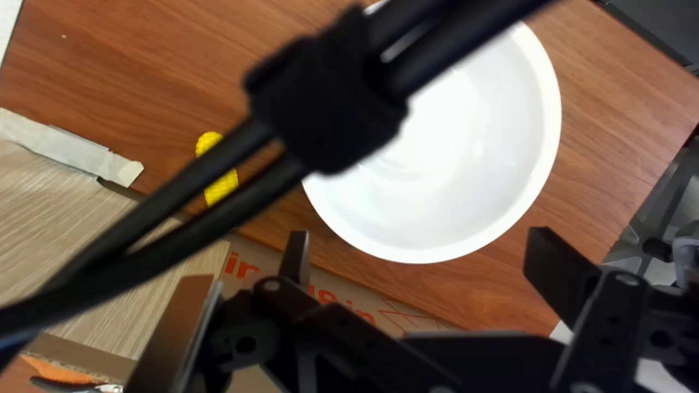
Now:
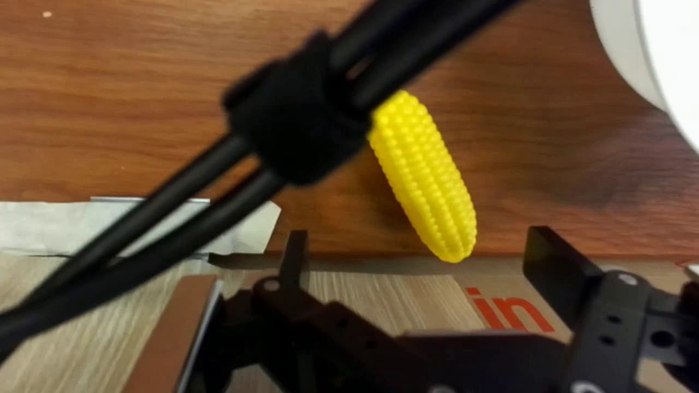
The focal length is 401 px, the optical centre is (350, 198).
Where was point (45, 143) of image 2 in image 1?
[40, 91]
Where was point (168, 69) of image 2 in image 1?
[114, 81]
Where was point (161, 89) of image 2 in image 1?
[107, 88]
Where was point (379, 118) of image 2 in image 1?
[200, 143]
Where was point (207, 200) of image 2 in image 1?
[108, 148]
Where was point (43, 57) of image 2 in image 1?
[56, 54]
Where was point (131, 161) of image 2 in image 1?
[78, 115]
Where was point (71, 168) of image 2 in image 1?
[47, 107]
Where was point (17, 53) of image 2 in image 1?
[45, 47]
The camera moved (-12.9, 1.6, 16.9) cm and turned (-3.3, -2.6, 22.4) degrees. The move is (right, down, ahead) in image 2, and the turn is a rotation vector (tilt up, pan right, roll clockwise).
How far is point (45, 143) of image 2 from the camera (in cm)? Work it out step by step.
Same point in image 1: (40, 91)
Lens distortion: small
Without the rotation = (40, 91) rotated by (3.3, 2.6, -22.4) degrees = (44, 191)
Parallax in y = 191 - 143 = 48 px
Pixels from centre = 191 - 198 = -7 px
Depth = (focal length * move down - pixels from centre * move ahead) / parallax = (401 * 1.6 - (-7) * 16.9) / 48 = (641.6 - (-118.3)) / 48 = 759.9 / 48 = 15.8 cm
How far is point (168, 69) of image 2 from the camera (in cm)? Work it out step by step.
Same point in image 1: (114, 81)
Lens distortion: small
Without the rotation = (114, 81) rotated by (3.3, 2.6, -22.4) degrees = (105, 154)
Parallax in y = 154 - 69 = 85 px
Pixels from centre = 154 - 198 = -44 px
Depth = (focal length * move down - pixels from centre * move ahead) / parallax = (401 * 1.6 - (-44) * 16.9) / 85 = (641.6 - (-743.6)) / 85 = 1385.2 / 85 = 16.3 cm
